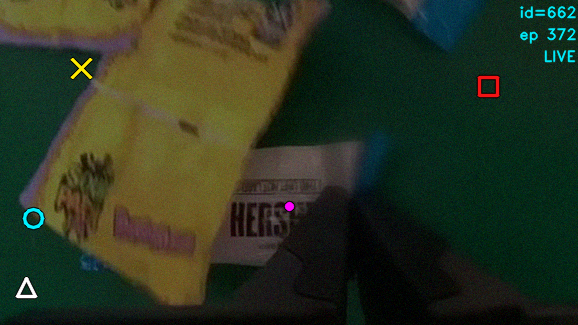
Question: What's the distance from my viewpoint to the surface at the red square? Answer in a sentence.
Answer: The camera is 10.8 cm from the surface at the red square.

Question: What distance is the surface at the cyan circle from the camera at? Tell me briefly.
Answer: Close to 15.1 cm.

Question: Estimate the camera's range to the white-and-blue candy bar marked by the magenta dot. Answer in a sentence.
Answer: Its depth is about 11.4 cm.

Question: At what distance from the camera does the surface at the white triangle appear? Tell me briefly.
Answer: Estimated at 14.8 cm.

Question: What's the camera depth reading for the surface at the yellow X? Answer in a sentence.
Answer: The surface at the yellow X sits about 15.5 cm away.

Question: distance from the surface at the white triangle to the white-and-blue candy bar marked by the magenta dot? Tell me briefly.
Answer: Just about 9.1 cm.

